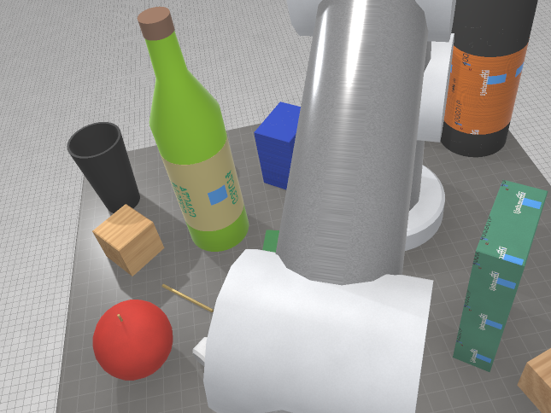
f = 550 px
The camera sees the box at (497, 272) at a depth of 434 mm.
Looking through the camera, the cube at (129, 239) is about 644 mm away.
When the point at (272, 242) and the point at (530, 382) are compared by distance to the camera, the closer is the point at (530, 382).
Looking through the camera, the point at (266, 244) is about 632 mm away.
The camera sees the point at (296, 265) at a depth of 321 mm.
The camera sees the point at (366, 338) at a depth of 285 mm.
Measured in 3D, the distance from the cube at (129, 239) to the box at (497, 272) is 403 mm.
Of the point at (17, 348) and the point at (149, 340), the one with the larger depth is the point at (17, 348).
